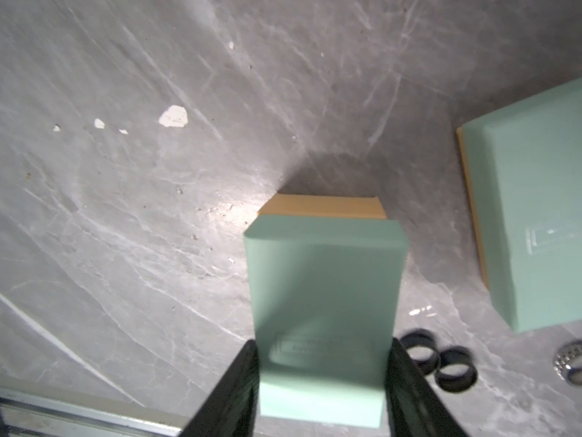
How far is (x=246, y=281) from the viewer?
0.451ft

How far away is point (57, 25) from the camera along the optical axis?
0.11 m

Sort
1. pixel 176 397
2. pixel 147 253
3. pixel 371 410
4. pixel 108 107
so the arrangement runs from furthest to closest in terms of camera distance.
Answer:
pixel 176 397 → pixel 147 253 → pixel 108 107 → pixel 371 410

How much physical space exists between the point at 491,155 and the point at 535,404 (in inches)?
6.32

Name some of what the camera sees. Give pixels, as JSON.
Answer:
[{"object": "mint-green box", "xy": [323, 287]}, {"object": "silvery ring", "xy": [580, 361]}]

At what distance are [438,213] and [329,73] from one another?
0.244 feet

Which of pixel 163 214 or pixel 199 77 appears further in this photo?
pixel 163 214

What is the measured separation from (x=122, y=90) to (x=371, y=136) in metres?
0.11

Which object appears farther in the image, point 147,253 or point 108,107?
point 147,253

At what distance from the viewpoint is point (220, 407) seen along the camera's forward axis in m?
0.07

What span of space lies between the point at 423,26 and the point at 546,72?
0.05m

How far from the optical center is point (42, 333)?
17.8 cm

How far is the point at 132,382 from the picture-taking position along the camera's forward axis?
0.600 ft

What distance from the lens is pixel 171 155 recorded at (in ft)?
0.39

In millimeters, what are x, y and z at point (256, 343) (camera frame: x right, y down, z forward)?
(-11, 41, 90)

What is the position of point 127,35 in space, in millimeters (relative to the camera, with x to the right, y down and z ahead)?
(-65, -69, 105)

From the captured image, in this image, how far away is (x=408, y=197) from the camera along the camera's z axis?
0.11 meters

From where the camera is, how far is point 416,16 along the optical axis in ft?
0.28
